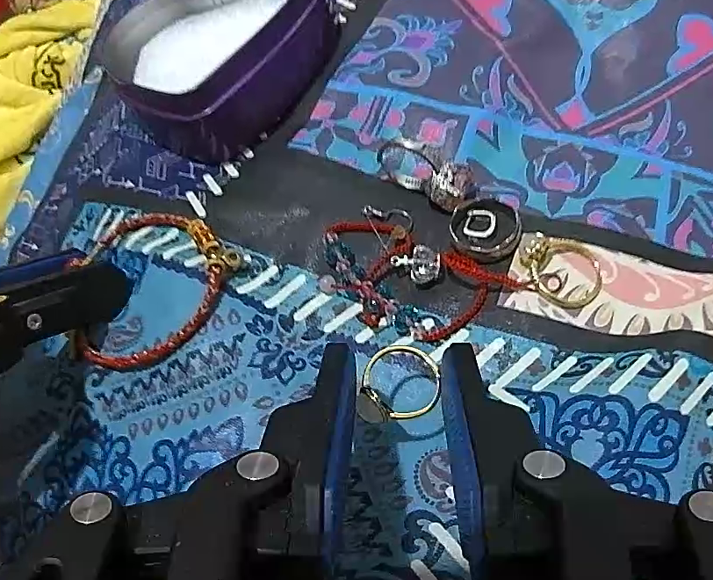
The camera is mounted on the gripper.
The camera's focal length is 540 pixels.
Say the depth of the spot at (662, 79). 16.5 centimeters.
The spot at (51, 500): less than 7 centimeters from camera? Nope.
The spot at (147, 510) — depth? 7.6 centimeters.
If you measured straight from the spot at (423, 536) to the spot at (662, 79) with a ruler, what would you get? 17.1 centimeters.
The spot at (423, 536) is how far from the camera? 11.1 centimeters.
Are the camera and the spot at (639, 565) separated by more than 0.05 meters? Yep.
